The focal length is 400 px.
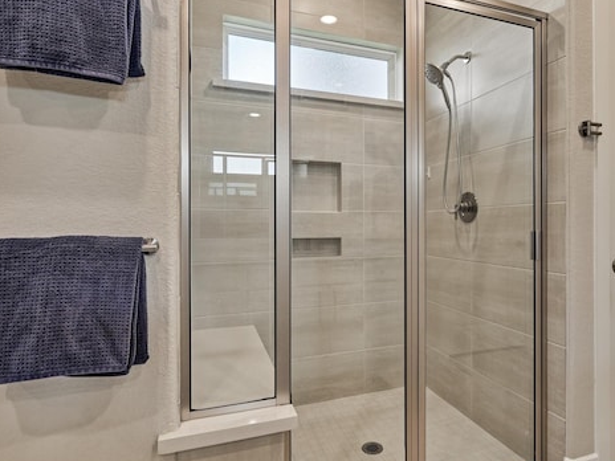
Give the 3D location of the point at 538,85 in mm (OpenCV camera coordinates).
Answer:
(1000, -627, 1635)

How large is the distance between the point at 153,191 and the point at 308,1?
0.92 m

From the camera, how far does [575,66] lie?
1.49 meters

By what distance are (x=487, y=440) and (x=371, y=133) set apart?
60.3 inches

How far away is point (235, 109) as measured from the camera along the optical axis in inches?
57.0

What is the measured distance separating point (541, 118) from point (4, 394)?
2.02m

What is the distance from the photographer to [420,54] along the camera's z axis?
1523 millimetres

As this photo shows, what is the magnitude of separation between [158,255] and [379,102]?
45.4 inches

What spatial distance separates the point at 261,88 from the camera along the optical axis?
4.66 ft

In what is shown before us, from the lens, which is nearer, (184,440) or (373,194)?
(184,440)

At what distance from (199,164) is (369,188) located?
0.87 m

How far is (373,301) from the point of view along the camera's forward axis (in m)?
1.97

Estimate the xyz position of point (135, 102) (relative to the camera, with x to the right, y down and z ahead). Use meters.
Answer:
(-0.45, -0.34, 1.14)

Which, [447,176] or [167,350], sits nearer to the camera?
[167,350]

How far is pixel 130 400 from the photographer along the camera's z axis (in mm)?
1149

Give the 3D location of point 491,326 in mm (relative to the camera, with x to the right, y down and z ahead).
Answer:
(872, 455, 1835)

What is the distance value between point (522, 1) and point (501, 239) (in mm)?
1105

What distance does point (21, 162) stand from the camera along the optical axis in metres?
1.08

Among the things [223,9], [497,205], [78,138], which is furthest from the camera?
[497,205]

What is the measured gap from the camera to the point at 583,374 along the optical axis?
151cm

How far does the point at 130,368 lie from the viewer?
3.68ft

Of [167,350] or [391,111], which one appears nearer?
[167,350]

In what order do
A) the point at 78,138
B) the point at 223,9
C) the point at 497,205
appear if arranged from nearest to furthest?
the point at 78,138
the point at 223,9
the point at 497,205
